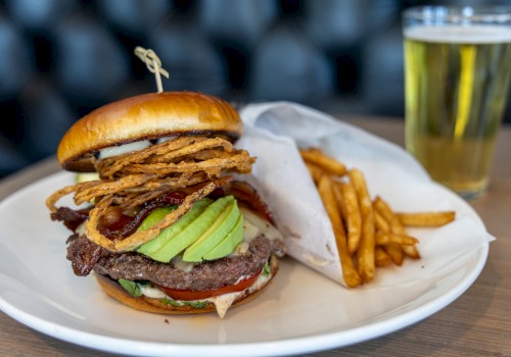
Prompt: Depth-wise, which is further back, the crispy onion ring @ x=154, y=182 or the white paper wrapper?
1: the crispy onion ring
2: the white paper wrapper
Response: 2

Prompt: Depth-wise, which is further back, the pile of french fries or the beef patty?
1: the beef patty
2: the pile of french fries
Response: 2

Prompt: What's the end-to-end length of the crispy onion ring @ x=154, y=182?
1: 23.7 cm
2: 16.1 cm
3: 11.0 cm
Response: 3

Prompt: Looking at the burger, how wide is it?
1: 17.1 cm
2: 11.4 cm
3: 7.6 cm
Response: 2

